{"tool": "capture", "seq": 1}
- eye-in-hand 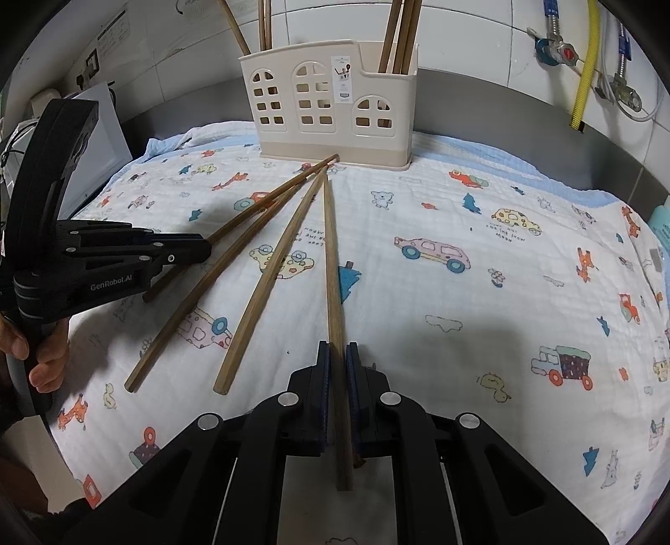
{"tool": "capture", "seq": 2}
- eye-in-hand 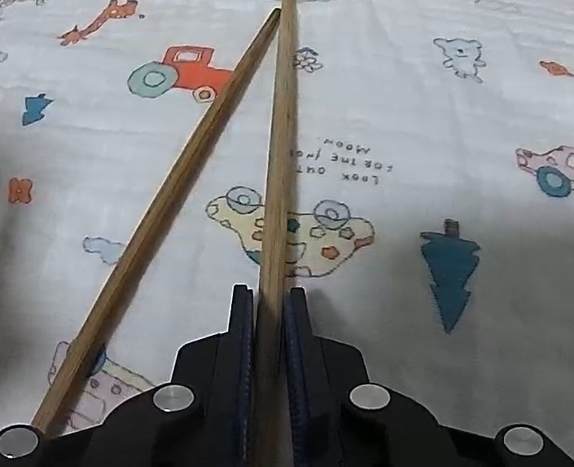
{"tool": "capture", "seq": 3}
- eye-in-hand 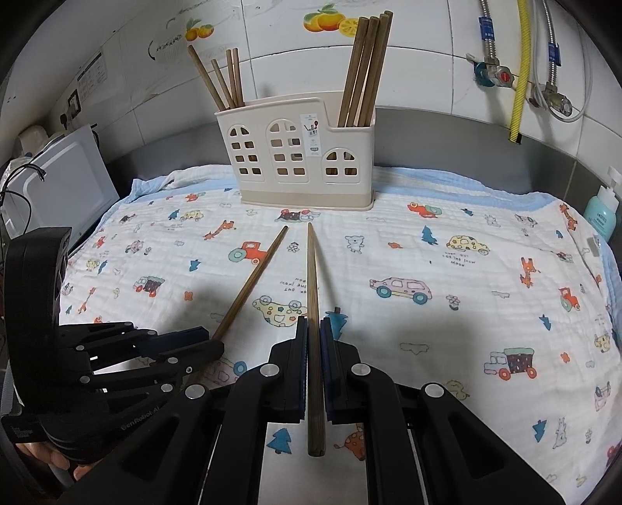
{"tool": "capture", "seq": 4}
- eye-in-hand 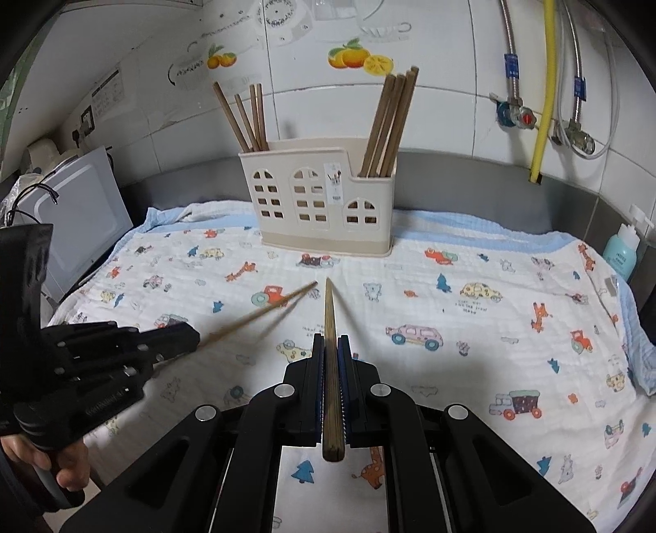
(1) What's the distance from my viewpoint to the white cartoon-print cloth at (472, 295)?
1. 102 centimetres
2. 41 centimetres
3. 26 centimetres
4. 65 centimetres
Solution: 3
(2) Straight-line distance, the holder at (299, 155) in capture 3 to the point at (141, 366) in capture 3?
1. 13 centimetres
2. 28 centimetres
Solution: 2
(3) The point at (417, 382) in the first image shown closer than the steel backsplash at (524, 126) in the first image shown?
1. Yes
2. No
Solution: 1
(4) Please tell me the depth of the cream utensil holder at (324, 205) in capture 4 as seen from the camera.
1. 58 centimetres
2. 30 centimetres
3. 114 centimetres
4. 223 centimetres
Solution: 2
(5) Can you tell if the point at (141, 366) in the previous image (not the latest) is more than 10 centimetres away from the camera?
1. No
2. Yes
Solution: 2
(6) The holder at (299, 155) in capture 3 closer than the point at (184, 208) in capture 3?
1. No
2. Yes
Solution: 2
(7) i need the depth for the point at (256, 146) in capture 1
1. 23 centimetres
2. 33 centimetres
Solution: 2
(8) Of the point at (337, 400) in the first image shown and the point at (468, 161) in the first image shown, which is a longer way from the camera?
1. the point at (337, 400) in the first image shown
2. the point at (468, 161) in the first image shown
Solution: 2
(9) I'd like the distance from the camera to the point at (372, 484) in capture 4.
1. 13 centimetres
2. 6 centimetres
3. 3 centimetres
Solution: 1
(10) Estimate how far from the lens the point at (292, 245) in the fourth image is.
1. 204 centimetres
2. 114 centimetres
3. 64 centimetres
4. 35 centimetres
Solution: 4
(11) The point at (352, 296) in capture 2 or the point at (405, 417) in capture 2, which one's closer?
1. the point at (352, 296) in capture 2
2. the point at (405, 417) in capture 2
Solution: 2
